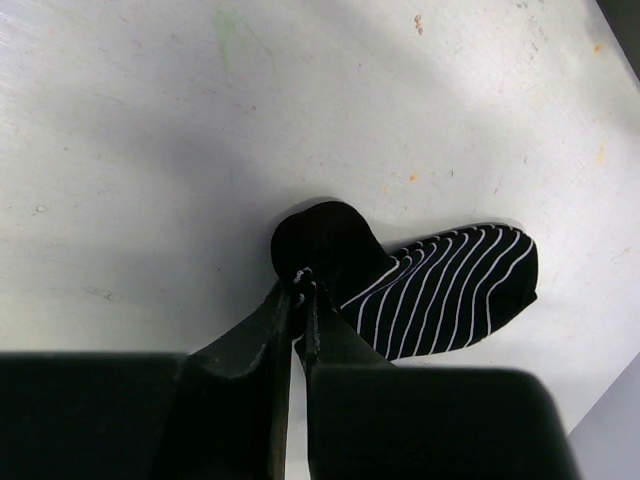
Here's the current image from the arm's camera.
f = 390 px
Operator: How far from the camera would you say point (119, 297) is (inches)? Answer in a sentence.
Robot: It's about 4.9 inches away.
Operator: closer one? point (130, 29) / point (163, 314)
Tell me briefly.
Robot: Closer: point (130, 29)
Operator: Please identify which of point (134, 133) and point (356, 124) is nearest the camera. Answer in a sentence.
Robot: It looks like point (134, 133) is nearer.
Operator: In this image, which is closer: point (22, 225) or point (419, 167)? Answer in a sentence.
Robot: Point (22, 225) is closer to the camera.
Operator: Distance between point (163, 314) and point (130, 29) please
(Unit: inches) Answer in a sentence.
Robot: It's about 3.4 inches.
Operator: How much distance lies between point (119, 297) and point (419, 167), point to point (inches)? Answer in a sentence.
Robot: That's roughly 4.7 inches.
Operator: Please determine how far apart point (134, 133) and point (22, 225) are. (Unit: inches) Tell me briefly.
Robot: ~1.5 inches
